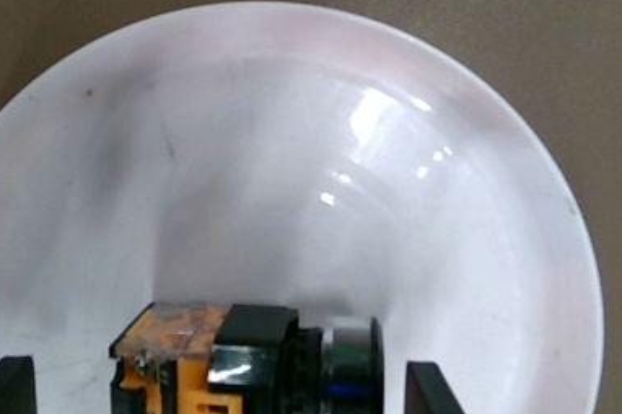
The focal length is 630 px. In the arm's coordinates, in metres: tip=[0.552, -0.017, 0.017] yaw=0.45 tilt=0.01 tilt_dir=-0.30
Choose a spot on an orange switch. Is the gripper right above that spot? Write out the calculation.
Orange switch: pixel (233, 391)
Spot straight below the gripper: (226, 377)
Error right in the picture ≈ 0.002 m
Error up in the picture ≈ 0.005 m, after correcting for the viewing angle (in raw pixels, the point is below the landing spot)
Picture right, in the arm's axes = (cos(yaw), sin(yaw)) = (cos(0.45), sin(0.45)) = (0.900, 0.435)
Picture up, in the arm's axes = (-sin(yaw), cos(yaw)) = (-0.435, 0.900)
Move = error right × picture right + error up × picture up = 0.002 × (0.900, 0.435) + 0.005 × (-0.435, 0.900) = (0.000, 0.005) m
New position = tip + move = (0.552, -0.017) + (0.000, 0.005) = (0.552, -0.012) m
Length of the move = √(0.000² + 0.005²) = 0.005 m
Lined up (within 0.02 m)? 0.005 < 0.02, so yes
